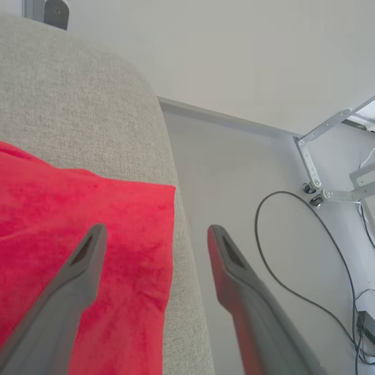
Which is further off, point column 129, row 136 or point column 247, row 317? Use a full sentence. Out of point column 129, row 136 and point column 247, row 317, the one further from the camera is point column 129, row 136.
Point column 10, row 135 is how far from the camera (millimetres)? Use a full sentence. Looking through the camera, point column 10, row 135 is about 186 mm away.
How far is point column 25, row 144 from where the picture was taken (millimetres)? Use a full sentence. In camera coordinates, point column 25, row 144 has a depth of 189 mm.
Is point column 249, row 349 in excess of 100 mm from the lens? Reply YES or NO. NO
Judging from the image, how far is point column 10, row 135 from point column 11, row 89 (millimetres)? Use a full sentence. Measured point to point, point column 10, row 135 and point column 11, row 89 are 53 mm apart.
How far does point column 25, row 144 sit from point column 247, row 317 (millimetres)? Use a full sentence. The estimated distance from point column 25, row 144 to point column 247, row 317 is 198 mm.
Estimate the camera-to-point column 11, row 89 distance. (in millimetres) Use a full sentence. The camera is separated from point column 11, row 89 by 210 mm.
